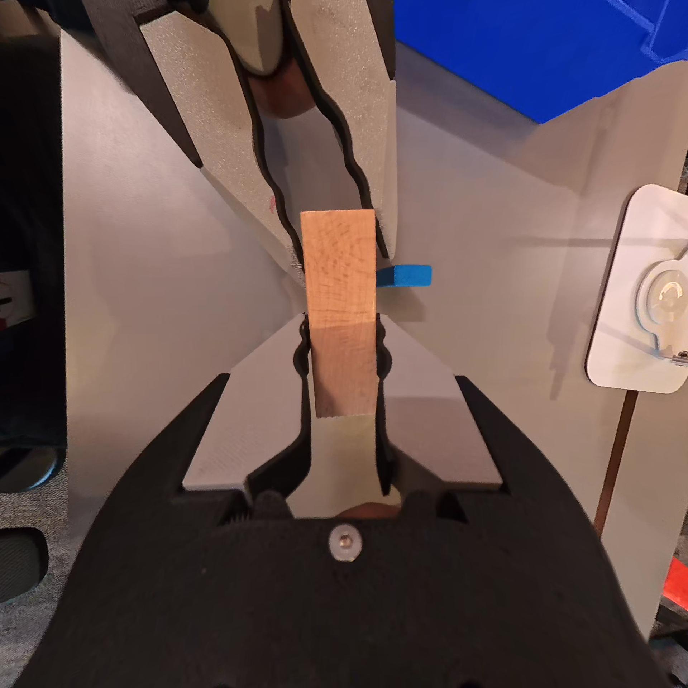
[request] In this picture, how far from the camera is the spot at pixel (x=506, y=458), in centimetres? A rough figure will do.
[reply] 7
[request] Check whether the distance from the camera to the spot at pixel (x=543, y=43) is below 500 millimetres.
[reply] yes
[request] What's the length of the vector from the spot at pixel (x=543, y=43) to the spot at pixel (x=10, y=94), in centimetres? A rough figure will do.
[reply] 50
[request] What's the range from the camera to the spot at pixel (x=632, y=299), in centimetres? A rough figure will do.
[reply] 33
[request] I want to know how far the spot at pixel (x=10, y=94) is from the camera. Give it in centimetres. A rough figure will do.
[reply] 30
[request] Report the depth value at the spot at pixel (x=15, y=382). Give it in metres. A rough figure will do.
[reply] 0.33
